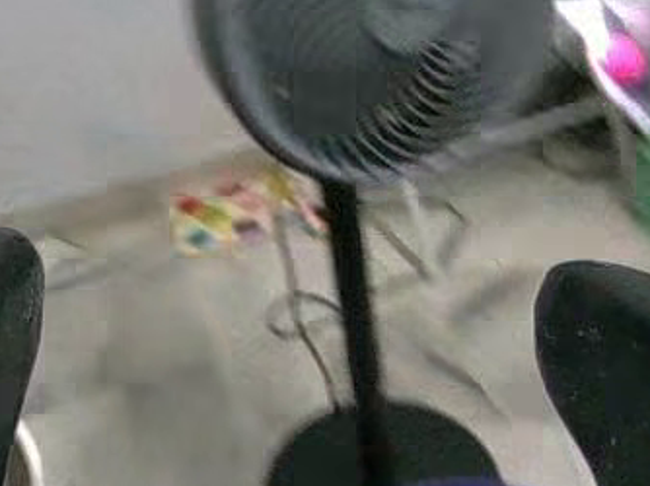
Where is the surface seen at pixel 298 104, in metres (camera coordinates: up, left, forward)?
(0.092, 0.018, 0.524)

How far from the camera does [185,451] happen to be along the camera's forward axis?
1061 millimetres

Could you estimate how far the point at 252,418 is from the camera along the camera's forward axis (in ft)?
3.603

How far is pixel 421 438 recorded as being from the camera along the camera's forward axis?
1026mm

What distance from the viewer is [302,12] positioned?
49.8cm

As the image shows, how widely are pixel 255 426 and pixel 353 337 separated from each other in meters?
0.337

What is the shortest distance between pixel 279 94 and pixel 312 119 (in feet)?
0.101

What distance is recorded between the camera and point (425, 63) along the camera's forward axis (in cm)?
54.5

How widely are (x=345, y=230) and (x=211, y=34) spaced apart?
0.291 meters

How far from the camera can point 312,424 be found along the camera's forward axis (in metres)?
1.055

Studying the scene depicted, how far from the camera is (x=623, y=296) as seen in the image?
90 millimetres

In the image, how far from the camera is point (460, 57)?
1.816 ft

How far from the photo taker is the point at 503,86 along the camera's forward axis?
0.572m

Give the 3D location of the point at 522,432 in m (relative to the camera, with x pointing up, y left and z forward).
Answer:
(-0.242, -0.249, 1.052)

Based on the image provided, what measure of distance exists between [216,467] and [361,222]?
0.466 meters

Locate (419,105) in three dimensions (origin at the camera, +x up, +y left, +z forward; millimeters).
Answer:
(96, -64, 561)
